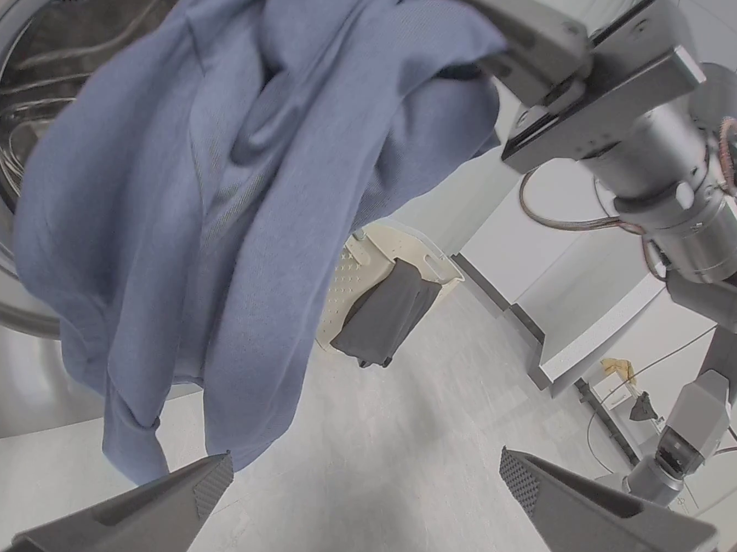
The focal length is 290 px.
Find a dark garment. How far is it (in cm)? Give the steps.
Pixel: (388, 309)
Endpoints: (354, 356), (418, 270)
Size in the image = sqrt((418 - 354)^2 + (356 - 270)^2) = 107 px
Physical size ≈ 25.8 cm
Depth = focal length * physical size / size in the image = 290 * 25.8 / 107 = 69.9 cm
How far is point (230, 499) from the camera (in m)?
0.420
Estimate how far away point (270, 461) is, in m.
0.513
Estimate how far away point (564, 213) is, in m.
1.857
